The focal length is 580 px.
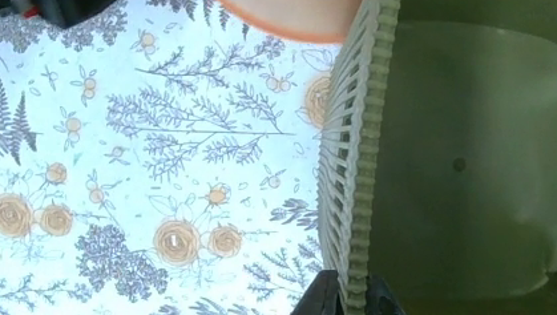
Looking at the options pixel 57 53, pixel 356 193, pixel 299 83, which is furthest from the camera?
pixel 57 53

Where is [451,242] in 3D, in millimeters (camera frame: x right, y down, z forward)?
(91, 44, 290)

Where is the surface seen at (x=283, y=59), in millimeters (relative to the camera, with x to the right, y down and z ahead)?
(6, -75, 458)

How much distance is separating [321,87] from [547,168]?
0.677 ft

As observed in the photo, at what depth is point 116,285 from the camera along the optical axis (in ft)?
1.645

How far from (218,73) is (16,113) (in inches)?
6.91

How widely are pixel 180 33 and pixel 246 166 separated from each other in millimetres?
116

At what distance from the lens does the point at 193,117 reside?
476 mm

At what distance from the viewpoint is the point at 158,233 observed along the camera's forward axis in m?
0.490

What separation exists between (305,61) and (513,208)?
218mm

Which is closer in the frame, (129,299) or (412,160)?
(412,160)

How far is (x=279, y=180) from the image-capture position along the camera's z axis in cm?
46.4

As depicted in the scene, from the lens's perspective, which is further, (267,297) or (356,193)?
(267,297)

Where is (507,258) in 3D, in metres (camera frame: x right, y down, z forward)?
(0.120, 0.053, 0.286)

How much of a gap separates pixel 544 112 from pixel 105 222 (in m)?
0.362

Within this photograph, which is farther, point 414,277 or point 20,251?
point 20,251

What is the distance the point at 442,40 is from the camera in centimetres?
28.9

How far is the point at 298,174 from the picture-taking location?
0.461 m

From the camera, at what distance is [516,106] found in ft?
0.933

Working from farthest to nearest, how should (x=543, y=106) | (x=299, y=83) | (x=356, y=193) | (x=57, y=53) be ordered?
(x=57, y=53) → (x=299, y=83) → (x=543, y=106) → (x=356, y=193)

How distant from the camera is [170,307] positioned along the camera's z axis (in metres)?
0.492

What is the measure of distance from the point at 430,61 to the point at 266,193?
21.1 centimetres

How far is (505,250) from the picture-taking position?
286mm
